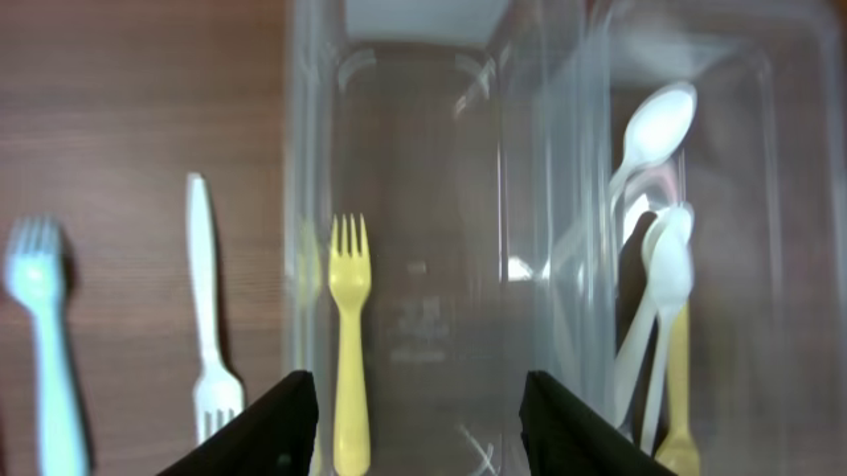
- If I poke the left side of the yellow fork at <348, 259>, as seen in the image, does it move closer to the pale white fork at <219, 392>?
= no
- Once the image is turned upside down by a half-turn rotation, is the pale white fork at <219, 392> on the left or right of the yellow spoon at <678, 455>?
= right
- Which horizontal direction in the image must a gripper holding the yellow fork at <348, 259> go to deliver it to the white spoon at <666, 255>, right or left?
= right
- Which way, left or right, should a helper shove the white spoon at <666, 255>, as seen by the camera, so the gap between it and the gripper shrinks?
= left
